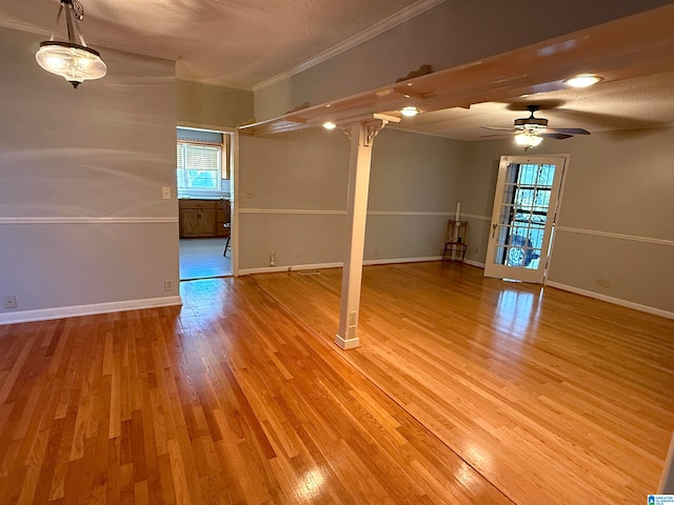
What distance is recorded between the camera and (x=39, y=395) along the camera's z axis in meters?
2.34

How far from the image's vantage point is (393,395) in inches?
102

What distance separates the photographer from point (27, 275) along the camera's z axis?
331 centimetres

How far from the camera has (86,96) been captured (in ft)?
10.7

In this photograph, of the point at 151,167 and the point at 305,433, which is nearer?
the point at 305,433

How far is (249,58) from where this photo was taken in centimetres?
339

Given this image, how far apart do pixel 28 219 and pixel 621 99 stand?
557 centimetres

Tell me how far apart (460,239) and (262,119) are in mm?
4670

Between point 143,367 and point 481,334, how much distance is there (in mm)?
3157

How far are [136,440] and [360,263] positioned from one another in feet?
6.62

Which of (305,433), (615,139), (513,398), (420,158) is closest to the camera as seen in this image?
(305,433)

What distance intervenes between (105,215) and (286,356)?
90.1 inches

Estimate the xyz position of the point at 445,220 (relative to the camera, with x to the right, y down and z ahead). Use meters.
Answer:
(2.22, -0.65, 7.24)

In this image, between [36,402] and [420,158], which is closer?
[36,402]

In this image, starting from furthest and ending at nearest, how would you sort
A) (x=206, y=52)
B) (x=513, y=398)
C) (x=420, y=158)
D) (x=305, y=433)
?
(x=420, y=158), (x=206, y=52), (x=513, y=398), (x=305, y=433)

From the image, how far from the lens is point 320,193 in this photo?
18.9 ft

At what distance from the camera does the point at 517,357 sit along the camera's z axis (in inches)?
129

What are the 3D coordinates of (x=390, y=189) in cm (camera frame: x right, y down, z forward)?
(96, -113, 643)

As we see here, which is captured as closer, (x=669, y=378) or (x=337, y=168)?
(x=669, y=378)

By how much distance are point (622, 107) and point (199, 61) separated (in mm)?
4357

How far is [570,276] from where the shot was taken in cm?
550

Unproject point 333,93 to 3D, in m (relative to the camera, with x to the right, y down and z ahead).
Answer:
(-0.03, -1.30, 2.89)

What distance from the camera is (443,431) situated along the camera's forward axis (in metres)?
2.21
